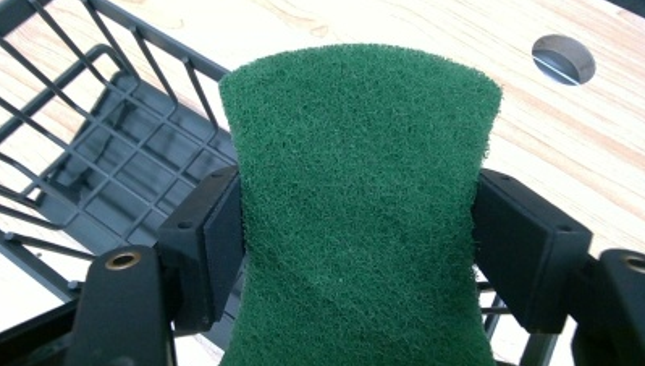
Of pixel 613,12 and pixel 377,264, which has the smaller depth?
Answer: pixel 377,264
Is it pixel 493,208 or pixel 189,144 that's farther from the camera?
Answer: pixel 189,144
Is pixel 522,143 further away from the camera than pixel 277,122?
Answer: yes
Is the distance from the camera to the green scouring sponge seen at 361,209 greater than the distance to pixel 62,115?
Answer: no
